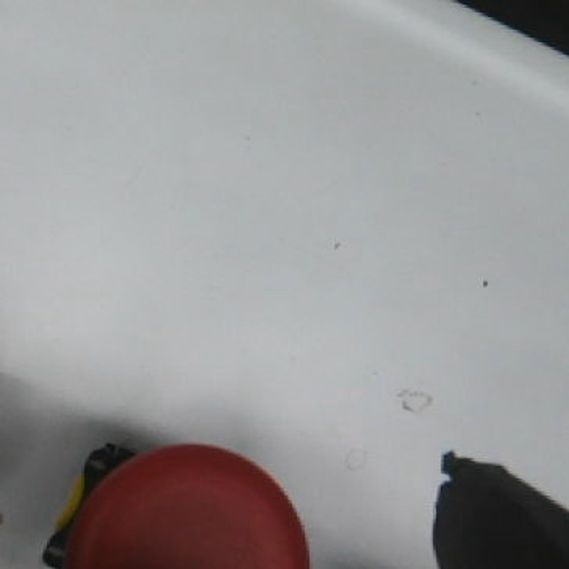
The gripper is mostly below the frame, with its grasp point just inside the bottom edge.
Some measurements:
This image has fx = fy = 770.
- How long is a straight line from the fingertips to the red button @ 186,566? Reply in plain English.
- My estimate: 0.5 centimetres.
